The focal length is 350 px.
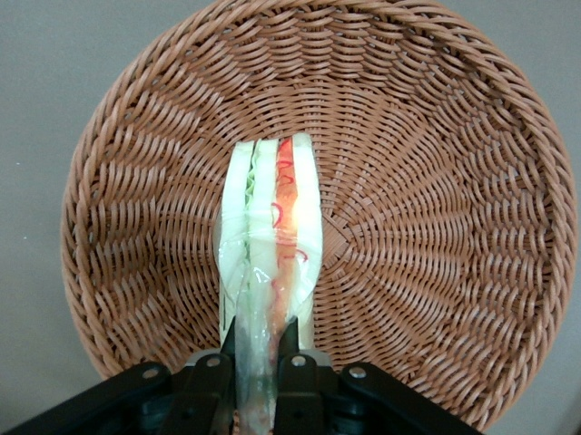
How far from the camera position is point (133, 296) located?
0.221 metres

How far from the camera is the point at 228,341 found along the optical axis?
5.25 inches

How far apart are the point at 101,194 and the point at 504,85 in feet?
0.760

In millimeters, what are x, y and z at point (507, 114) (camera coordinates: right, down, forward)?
(123, -62, 201)

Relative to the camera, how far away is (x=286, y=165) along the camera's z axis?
0.173 m

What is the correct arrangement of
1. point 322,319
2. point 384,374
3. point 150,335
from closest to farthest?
point 384,374 → point 150,335 → point 322,319

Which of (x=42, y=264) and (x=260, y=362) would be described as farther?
(x=42, y=264)

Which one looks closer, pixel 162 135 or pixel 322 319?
pixel 162 135

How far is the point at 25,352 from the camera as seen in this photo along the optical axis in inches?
9.61

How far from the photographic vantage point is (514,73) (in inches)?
7.71

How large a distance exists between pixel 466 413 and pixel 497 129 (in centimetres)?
17.4

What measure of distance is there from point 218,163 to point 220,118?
1.17 inches

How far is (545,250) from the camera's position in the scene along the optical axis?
20.8cm

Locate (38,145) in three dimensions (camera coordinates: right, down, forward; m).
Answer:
(-0.171, -0.052, 0.235)

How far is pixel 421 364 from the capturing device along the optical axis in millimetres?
243

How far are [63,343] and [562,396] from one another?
37.8 centimetres

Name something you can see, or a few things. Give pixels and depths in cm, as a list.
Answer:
- basket (435, 182): 23.8 cm
- sandwich (272, 235): 15.3 cm

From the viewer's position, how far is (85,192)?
18.9 centimetres
